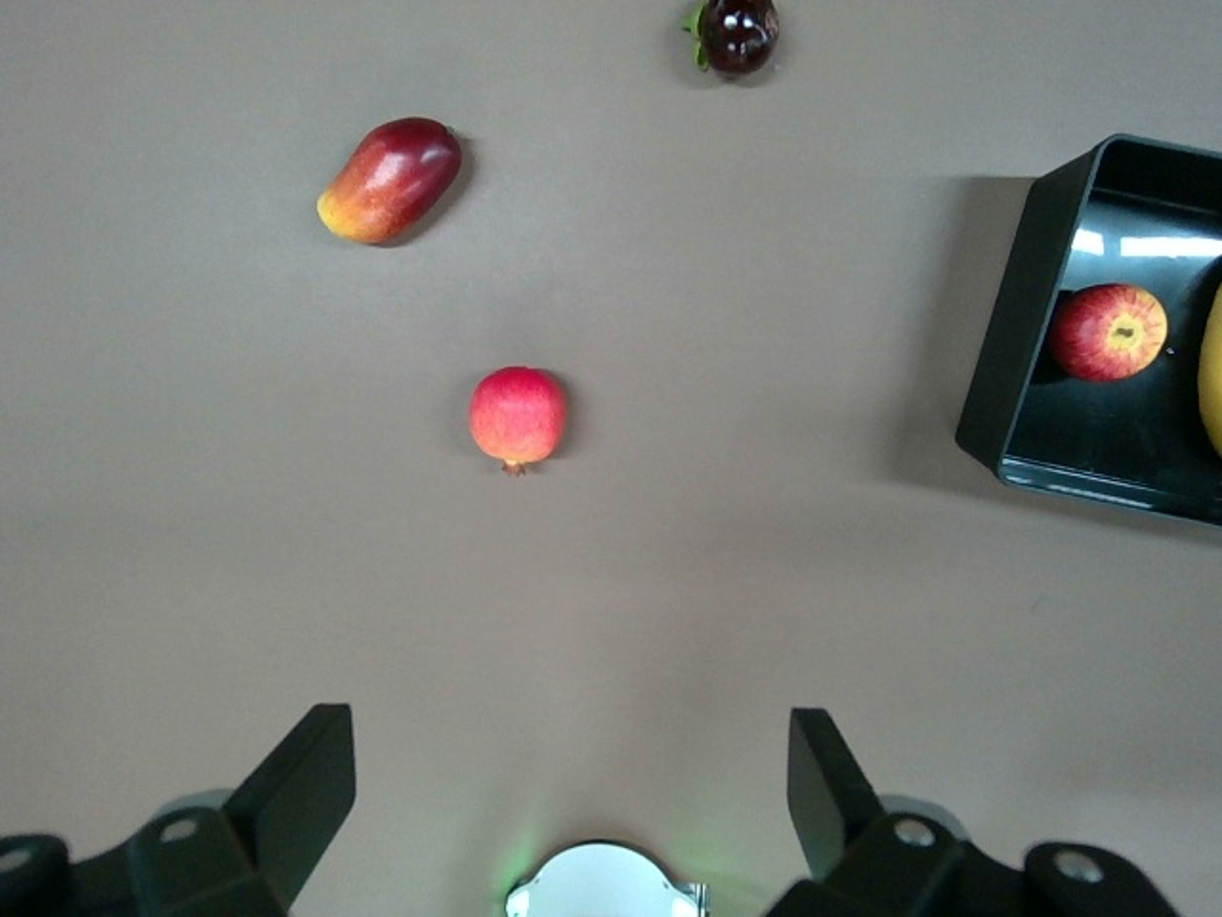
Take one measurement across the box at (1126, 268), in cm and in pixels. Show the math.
Real size ~ 28.6 cm
Endpoints: (1085, 496), (1150, 139)
Apparent size = sqrt((1150 - 1085)**2 + (496 - 139)**2) = 363 px
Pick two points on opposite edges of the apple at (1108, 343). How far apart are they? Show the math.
Real size ~ 7.2 cm
Endpoints: (1108, 283), (1108, 381)
Apparent size = 381 - 283 = 98 px
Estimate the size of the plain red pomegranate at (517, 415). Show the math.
Real size ~ 8.0 cm
Endpoints: (483, 450), (554, 379)
Apparent size = sqrt((554 - 483)**2 + (450 - 379)**2) = 100 px
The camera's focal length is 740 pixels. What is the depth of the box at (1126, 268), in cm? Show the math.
Distance = focal length * real size / apparent size = 740 * 28.6 / 363 = 58.3 cm
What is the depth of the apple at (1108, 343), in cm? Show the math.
Distance = focal length * real size / apparent size = 740 * 7.2 / 98 = 54.4 cm
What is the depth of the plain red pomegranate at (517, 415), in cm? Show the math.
Distance = focal length * real size / apparent size = 740 * 8.0 / 100 = 59.2 cm
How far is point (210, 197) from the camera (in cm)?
61.2
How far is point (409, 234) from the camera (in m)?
0.61
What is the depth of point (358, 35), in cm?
58.0
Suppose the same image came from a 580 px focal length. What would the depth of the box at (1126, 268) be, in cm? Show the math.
Distance = focal length * real size / apparent size = 580 * 28.6 / 363 = 45.7 cm
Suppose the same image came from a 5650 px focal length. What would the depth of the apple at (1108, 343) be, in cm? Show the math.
Distance = focal length * real size / apparent size = 5650 * 7.2 / 98 = 415.1 cm
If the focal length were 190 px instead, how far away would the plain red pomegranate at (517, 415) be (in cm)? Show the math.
Distance = focal length * real size / apparent size = 190 * 8.0 / 100 = 15.2 cm
